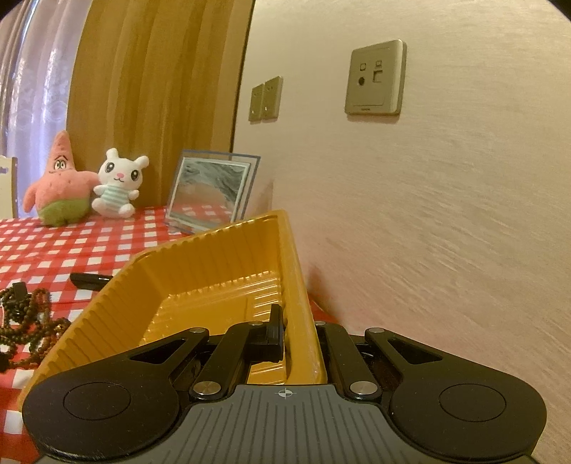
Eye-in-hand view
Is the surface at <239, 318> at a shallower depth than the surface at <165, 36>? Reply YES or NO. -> YES
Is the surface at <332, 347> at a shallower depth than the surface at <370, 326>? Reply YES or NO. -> YES
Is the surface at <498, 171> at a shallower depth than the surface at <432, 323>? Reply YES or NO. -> YES
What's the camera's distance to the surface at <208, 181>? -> Approx. 19.3 in
